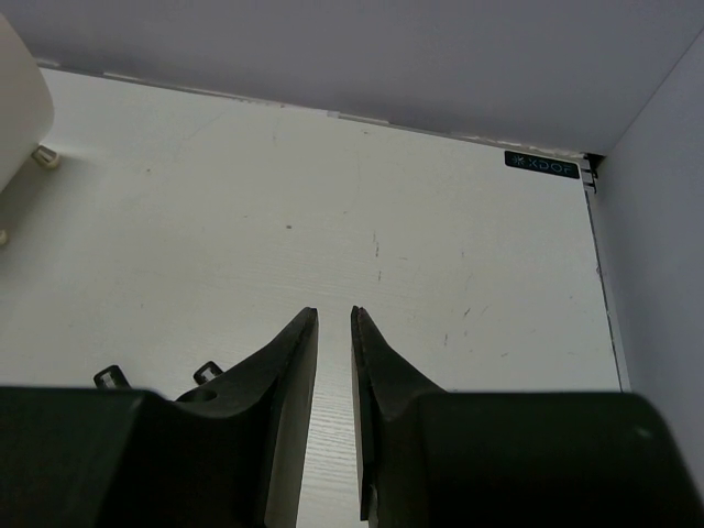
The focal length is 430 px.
I want to know how far the surface at 333,85 is from the camera. Measure in m.
Answer:
0.640 meters
The surface at 205,43 is less than 0.37 meters from camera, true?
Answer:
no
Say the depth of the surface at 129,205. Measure in m.
Answer:
0.530 meters
what depth is the surface at 504,110 at
Measure in m.
Answer:
0.629 meters
Roughly how far is the surface at 679,265 from the surface at 393,206 in the actual scene? Measure in m.
Answer:
0.328 meters
From the camera, how far is the surface at 393,206? Measure in m.
Answer:
0.563 meters
Work out how far the surface at 333,85 is from the surface at 205,43. Measure in m.
Answer:
0.194 meters
What's the camera's distance to the surface at 679,265? Measure in m.
Answer:
0.462 meters
